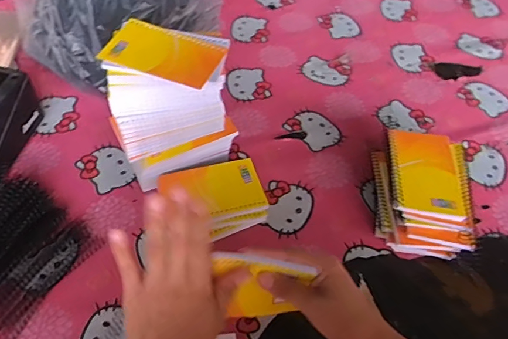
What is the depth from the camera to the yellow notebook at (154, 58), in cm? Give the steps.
Opposite edges: (110, 39), (223, 68)
Physical size across the view ≈ 13.3 cm
Apparent size = √((223 − 110)² + (68 − 39)²) = 117 px
Focal length ≈ 430 px
Distance = focal length × physical size / apparent size = 430 × 13.3 / 117 = 48.9 cm
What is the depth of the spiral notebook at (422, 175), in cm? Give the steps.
Opposite edges: (425, 133), (425, 214)
Physical size across the view ≈ 10.3 cm
Apparent size = 214 − 133 = 81 px
Distance = focal length × physical size / apparent size = 430 × 10.3 / 81 = 54.7 cm
